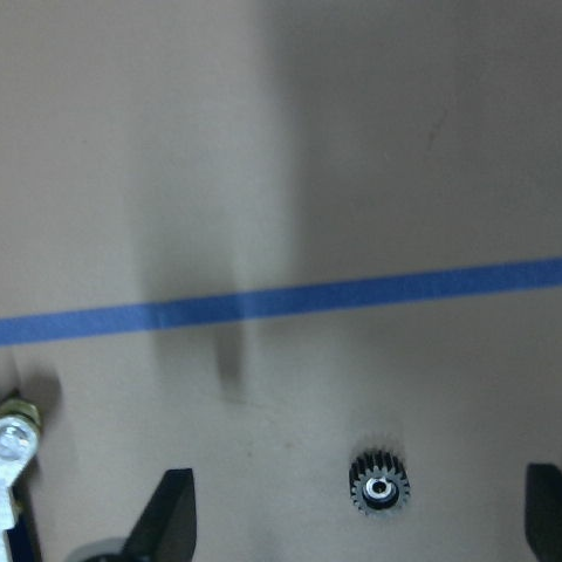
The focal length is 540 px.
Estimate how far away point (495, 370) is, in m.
0.196
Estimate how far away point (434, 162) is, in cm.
18.1
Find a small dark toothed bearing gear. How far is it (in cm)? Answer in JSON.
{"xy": [379, 486], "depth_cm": 19.9}
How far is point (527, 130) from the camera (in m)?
0.180
